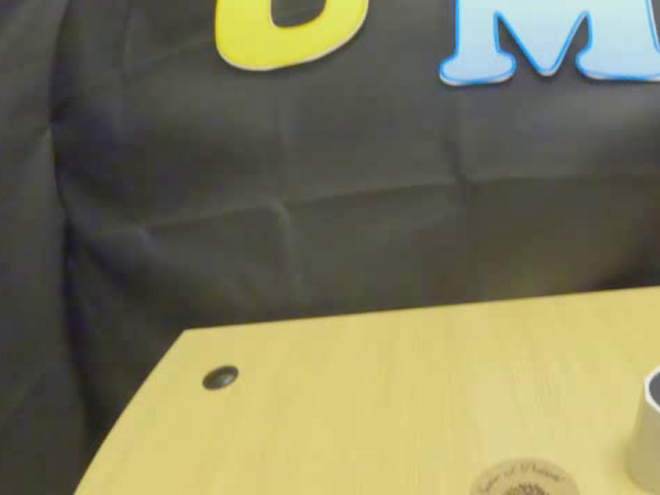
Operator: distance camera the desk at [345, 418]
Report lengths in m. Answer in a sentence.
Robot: In camera coordinates, the desk at [345, 418] has a depth of 0.451 meters.
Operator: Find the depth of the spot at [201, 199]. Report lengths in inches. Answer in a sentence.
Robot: Along the camera's viewing axis, the spot at [201, 199] is 33.0 inches out.
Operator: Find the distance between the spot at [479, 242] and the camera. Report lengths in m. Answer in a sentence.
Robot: The spot at [479, 242] lies at roughly 0.718 meters from the camera.
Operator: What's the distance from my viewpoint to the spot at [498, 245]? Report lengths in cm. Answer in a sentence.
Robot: In camera coordinates, the spot at [498, 245] has a depth of 71.0 centimeters.
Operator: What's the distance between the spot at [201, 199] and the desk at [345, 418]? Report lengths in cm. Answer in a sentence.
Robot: The distance from the spot at [201, 199] to the desk at [345, 418] is 56.3 centimeters.
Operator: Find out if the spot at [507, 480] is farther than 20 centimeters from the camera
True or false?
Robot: true
